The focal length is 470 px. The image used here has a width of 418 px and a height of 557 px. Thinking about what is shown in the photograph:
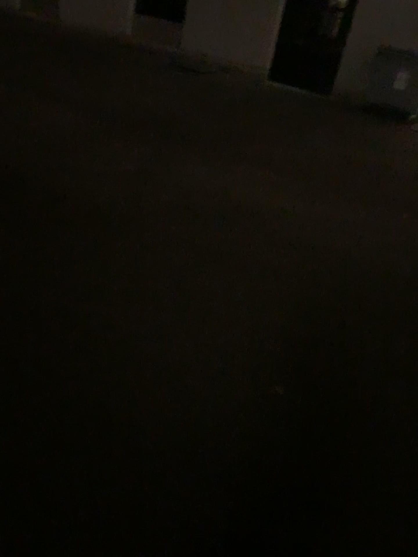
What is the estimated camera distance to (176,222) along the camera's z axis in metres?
3.66

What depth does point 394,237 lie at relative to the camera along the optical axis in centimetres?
405

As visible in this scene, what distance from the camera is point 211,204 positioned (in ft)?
13.4

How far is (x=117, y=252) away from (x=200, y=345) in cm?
107

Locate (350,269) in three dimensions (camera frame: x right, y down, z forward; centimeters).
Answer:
(102, -2, 334)

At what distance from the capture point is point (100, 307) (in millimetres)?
2506

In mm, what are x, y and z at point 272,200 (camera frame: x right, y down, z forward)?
(605, -685, 4410)

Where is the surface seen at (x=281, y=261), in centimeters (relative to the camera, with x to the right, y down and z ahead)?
(52, -8, 331)

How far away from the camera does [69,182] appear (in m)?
4.02

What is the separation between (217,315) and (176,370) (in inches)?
20.9

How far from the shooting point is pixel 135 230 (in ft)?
11.2

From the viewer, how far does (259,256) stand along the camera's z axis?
131 inches

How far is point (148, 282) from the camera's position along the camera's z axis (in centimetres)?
280

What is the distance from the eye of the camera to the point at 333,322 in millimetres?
2697
